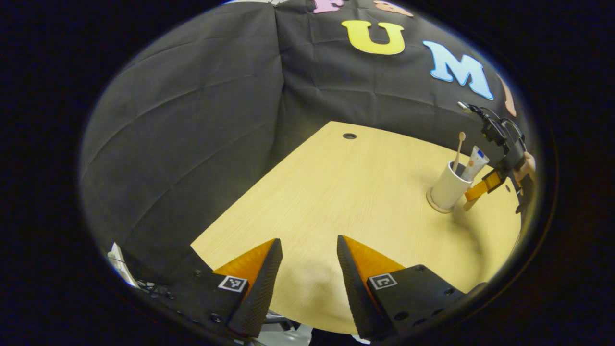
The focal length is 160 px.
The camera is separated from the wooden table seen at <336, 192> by 38.6 centimetres.
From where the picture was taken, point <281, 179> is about 43.7 centimetres away.
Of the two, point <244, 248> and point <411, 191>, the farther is point <411, 191>.
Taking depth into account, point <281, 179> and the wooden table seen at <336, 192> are 16.3 centimetres apart.
